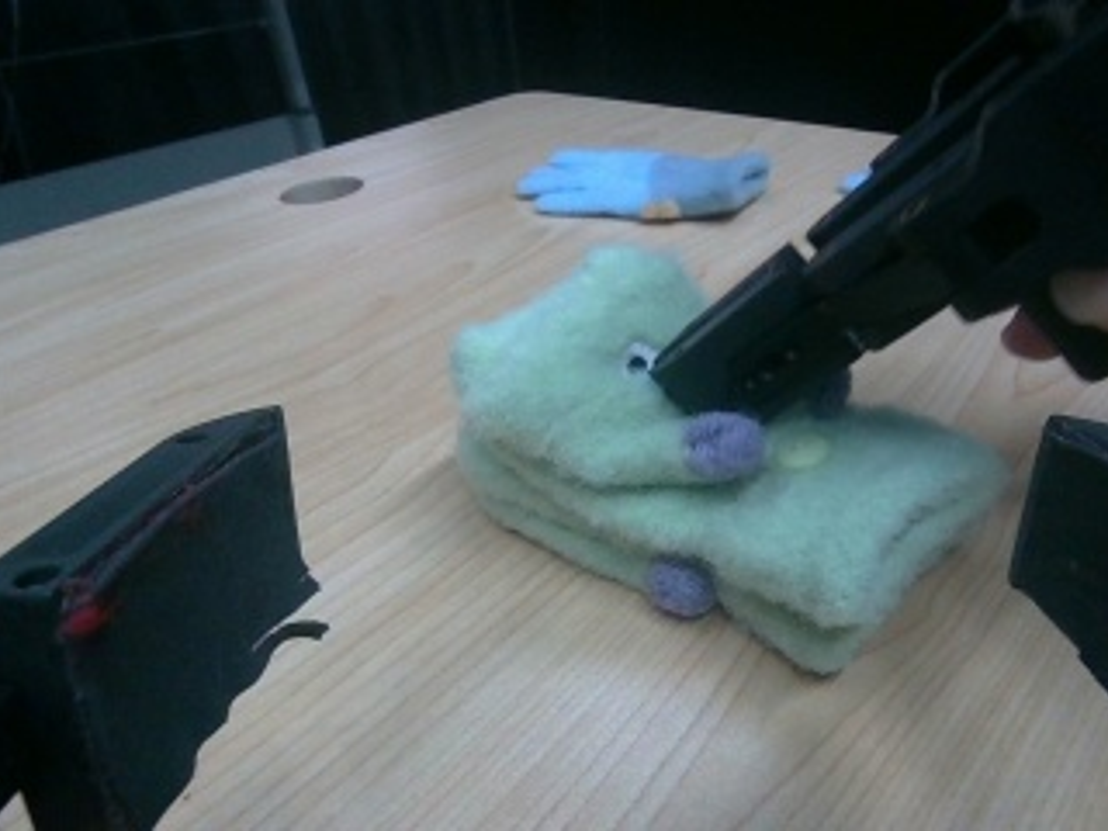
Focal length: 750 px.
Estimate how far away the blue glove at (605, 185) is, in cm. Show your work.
True span ≈ 12.9 cm
Endpoints: (517, 185), (763, 185)
Span in pixels = 763 - 517 = 246 px
Distance = focal length * true span / span in pixels = 750 * 12.9 / 246 = 39.3 cm
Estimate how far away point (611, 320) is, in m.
0.175
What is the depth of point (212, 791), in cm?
14.0
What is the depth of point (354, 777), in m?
0.140
